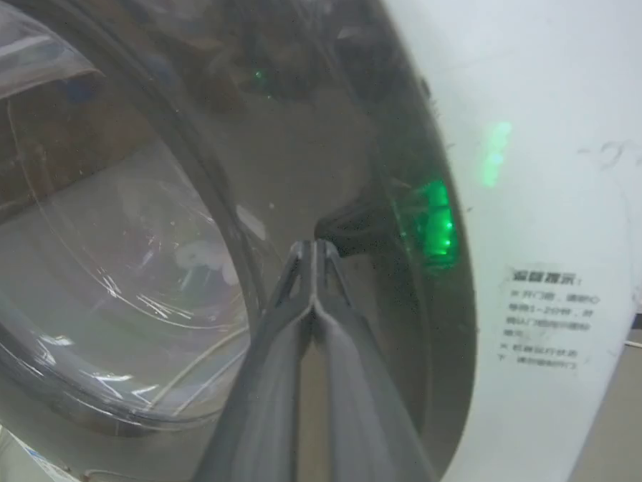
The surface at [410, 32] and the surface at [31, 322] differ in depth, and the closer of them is the surface at [410, 32].
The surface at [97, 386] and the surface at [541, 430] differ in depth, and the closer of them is the surface at [541, 430].
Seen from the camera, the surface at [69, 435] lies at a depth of 0.282 m.
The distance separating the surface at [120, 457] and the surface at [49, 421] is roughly 0.072 m.
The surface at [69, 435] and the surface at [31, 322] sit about 0.109 m from each other.
